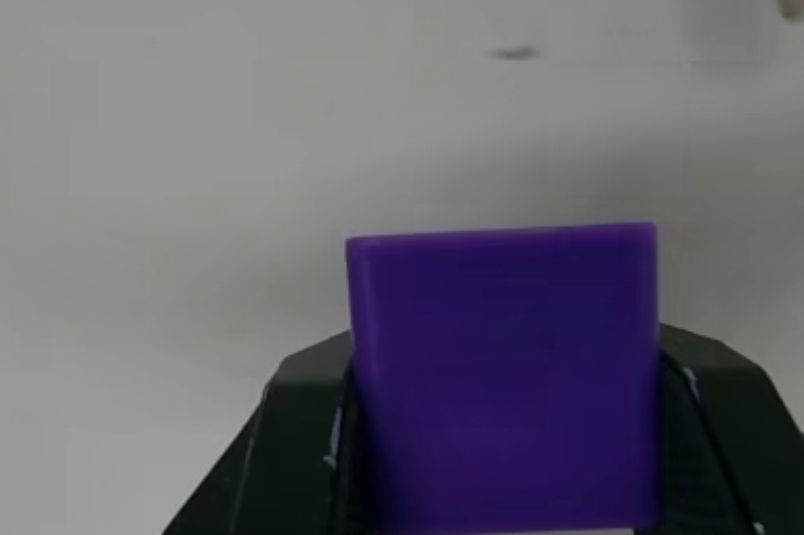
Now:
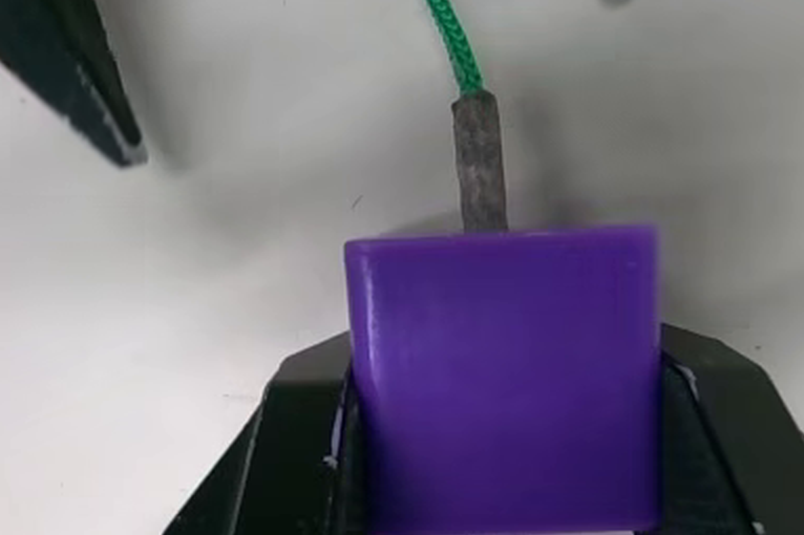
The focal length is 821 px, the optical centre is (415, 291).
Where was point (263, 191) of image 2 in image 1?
[278, 195]
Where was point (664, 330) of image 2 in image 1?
on the gripper
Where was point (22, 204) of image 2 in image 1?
[66, 156]
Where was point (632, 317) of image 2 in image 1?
on the gripper
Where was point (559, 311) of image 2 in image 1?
moved
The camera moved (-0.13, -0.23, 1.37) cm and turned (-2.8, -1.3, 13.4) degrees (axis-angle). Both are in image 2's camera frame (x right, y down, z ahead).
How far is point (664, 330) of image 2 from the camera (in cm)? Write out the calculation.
Same point in image 1: it moves with the camera, so can't triangulate
Depth by eye ≈ 8.9 cm
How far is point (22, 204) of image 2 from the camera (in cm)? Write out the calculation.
Same point in image 1: (66, 156)
Lens distortion: small
Corrected for the turn = (66, 156) rotated by (2.8, 1.3, -13.4) degrees = (59, 199)
Shift in x = 59 - 22 = 37 px
Pixels from centre = 59 - 415 = -356 px
Depth = (focal length × move right - pixels from centre × move ahead) / shift = (821 × (-0.13) - (-356) × 1.37) / 37 = (-106.73 - (-487.72)) / 37 = 380.99 / 37 = 10.3 cm
